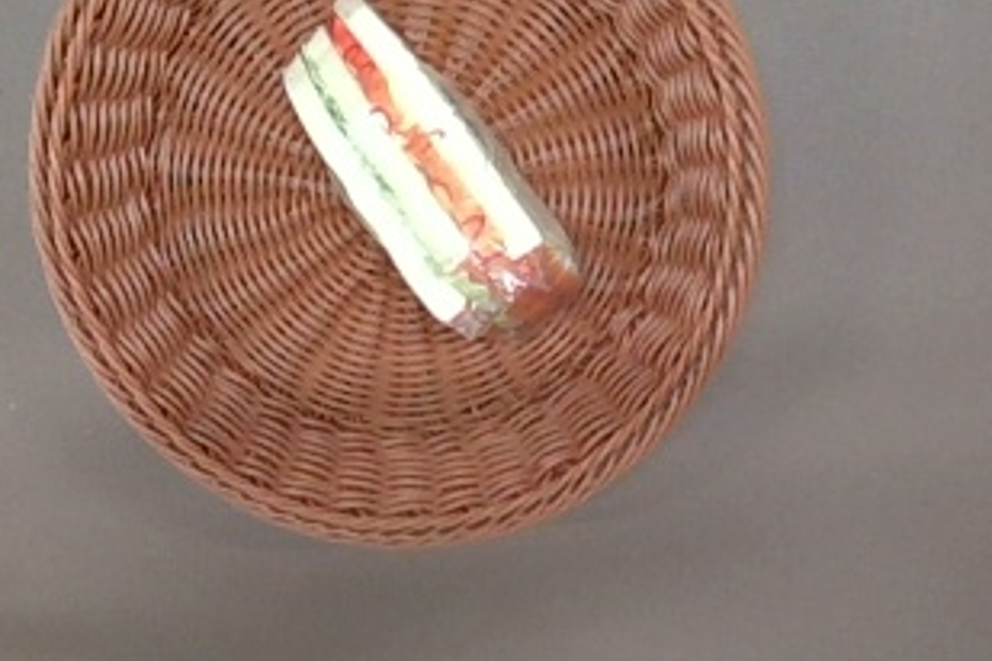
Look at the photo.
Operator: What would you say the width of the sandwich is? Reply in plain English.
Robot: In reality, the sandwich is 0.054 meters wide.
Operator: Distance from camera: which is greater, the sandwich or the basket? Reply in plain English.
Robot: Of the sandwich and the basket, the one sitting further away is the basket.
